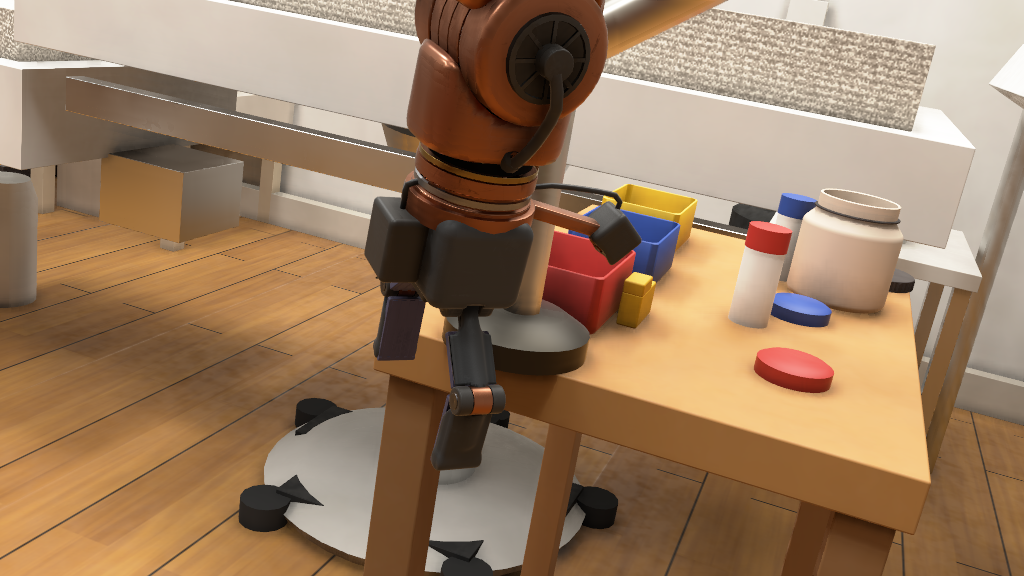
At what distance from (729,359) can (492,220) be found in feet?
1.202

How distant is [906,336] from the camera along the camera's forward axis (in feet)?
3.054

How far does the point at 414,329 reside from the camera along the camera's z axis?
1.972 ft

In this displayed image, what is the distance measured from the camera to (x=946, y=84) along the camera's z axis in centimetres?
313.2

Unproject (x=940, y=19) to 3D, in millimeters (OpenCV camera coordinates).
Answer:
(1360, -852, 3096)

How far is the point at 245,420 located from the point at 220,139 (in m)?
0.960

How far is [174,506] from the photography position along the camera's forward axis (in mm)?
1973

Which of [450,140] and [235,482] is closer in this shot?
[450,140]

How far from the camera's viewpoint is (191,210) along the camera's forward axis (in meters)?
2.157

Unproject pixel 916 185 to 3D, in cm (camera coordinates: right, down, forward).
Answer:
(54.7, -13.9, 132.0)

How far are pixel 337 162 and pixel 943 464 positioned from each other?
2.090 metres

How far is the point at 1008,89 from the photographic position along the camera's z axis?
1681 millimetres

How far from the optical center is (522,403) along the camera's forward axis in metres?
0.712

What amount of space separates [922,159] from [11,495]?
175.2 centimetres

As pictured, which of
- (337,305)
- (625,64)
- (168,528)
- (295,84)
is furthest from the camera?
(337,305)

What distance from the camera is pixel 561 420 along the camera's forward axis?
70.5cm

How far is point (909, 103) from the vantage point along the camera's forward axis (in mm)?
1354

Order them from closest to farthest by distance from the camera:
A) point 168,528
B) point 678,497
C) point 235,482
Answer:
point 168,528 < point 235,482 < point 678,497

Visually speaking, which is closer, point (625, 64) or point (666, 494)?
point (625, 64)

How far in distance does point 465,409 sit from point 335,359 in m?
2.380

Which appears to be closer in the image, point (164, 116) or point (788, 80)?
point (788, 80)

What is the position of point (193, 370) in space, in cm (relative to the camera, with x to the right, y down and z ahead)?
(-84.7, 22.0, 259.4)

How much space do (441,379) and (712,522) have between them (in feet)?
5.539
